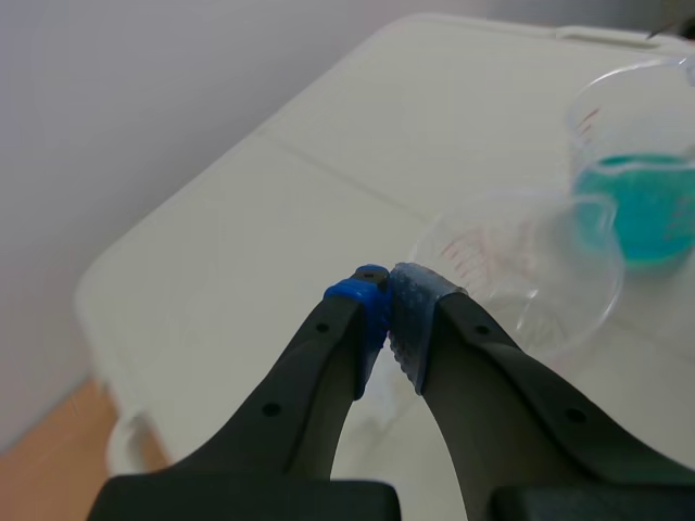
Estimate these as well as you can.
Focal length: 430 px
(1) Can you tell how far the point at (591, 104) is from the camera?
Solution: around 27.3 cm
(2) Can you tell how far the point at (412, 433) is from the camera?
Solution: around 26.4 cm
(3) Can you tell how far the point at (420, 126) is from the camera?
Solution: around 43.7 cm
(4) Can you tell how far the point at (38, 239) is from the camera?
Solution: around 55.3 cm
